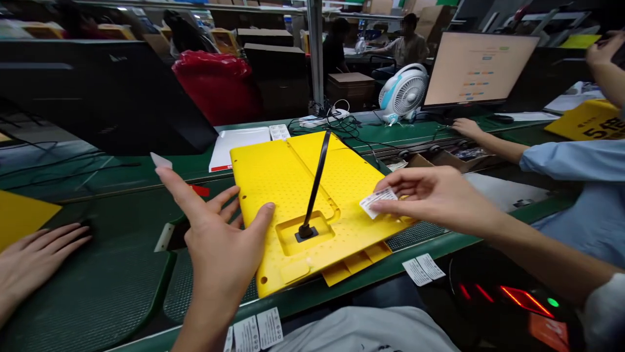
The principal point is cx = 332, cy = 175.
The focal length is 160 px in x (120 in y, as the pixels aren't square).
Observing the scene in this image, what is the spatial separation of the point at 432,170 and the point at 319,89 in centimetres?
78.0

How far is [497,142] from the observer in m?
0.57

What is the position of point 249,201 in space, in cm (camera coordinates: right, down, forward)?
(-11.9, 4.9, 22.4)

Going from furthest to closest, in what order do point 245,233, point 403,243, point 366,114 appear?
point 366,114 > point 403,243 > point 245,233

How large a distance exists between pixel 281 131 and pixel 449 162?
2.637 ft

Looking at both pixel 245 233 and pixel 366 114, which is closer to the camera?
pixel 245 233

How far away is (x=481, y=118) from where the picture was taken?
883mm

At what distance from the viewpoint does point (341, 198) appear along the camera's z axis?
228 millimetres

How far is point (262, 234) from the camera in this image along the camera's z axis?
17.2 centimetres

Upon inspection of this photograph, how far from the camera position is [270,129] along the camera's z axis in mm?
679

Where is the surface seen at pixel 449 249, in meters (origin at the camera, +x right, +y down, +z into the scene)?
(0.245, 0.206, 0.327)

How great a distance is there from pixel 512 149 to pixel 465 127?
0.705 feet

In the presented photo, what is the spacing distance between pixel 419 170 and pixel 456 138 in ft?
2.69

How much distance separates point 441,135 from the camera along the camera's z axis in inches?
28.97

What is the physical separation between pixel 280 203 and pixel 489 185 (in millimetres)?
1057

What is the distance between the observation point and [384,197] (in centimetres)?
18.9

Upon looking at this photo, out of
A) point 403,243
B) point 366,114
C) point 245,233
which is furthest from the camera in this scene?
point 366,114

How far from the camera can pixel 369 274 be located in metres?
0.28

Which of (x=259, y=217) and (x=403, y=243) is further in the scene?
(x=403, y=243)

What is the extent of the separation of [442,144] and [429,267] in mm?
714

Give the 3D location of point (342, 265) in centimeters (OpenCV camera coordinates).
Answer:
(1.4, 18.0, 23.5)

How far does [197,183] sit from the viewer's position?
0.47 meters

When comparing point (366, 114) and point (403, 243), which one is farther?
point (366, 114)
